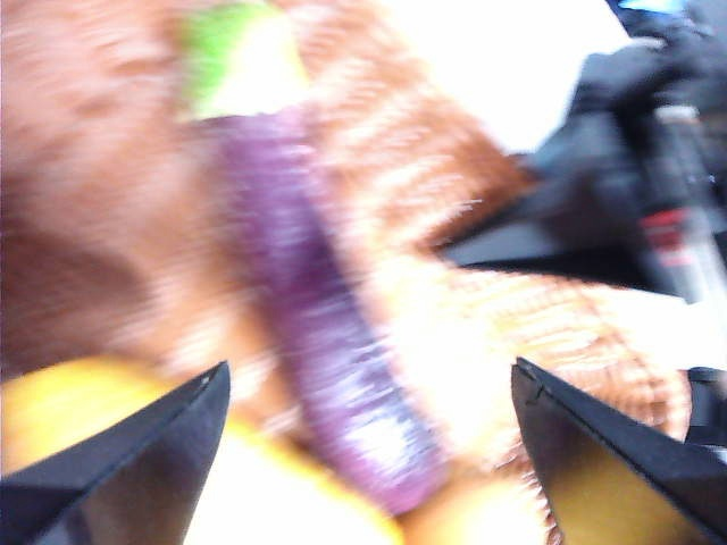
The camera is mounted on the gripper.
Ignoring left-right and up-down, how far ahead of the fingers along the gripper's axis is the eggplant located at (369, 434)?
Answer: 29 mm
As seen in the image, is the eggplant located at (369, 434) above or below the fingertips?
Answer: below
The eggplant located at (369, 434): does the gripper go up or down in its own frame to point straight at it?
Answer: down
